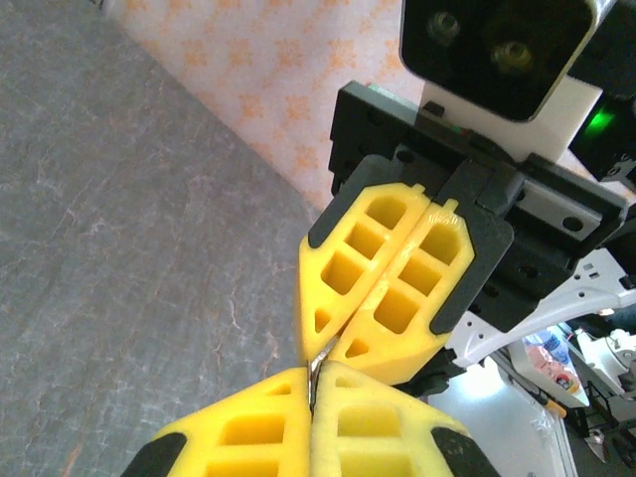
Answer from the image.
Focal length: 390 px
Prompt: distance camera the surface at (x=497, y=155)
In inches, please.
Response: I'd estimate 5 in.

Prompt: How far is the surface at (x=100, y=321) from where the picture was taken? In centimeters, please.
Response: Looks like 38 cm.

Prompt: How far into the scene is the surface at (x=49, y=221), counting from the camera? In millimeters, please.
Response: The camera is 399 mm from the surface at (x=49, y=221).

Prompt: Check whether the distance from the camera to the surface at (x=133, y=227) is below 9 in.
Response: no

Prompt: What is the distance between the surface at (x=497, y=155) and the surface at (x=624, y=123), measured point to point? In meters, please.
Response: roughly 0.10 m

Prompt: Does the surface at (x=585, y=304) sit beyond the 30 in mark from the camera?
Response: no

